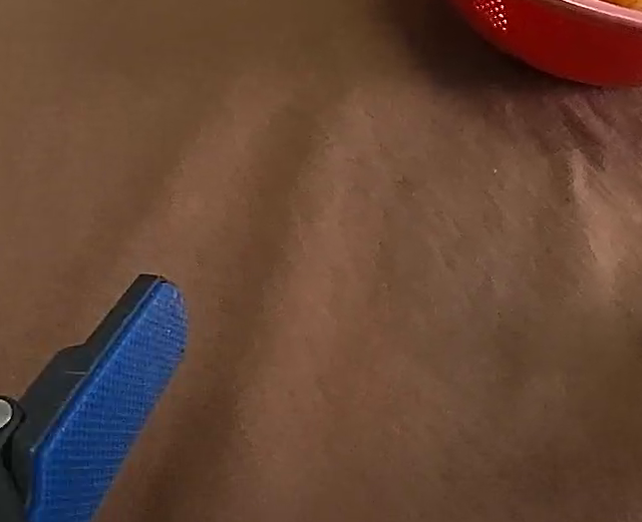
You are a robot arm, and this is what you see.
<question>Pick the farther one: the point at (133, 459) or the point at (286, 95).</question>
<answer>point at (286, 95)</answer>
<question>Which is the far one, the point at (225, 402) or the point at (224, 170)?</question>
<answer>point at (224, 170)</answer>
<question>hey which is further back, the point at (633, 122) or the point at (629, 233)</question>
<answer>point at (633, 122)</answer>
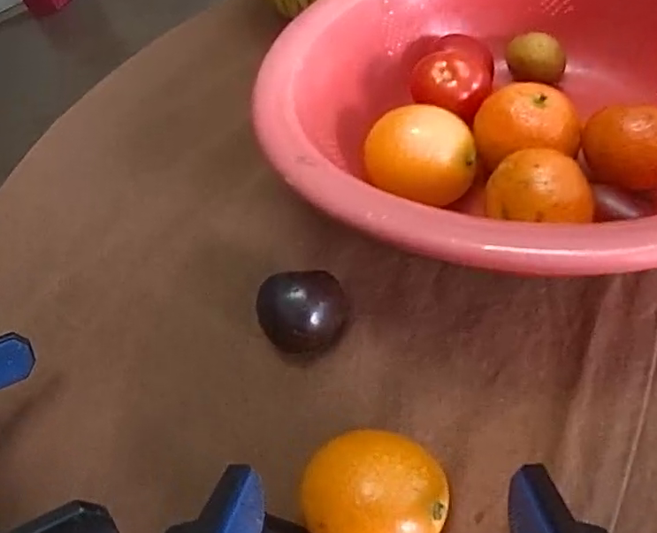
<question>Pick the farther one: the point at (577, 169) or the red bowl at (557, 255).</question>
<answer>point at (577, 169)</answer>
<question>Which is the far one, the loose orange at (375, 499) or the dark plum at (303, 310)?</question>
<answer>dark plum</answer>
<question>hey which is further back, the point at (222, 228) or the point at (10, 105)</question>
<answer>point at (10, 105)</answer>
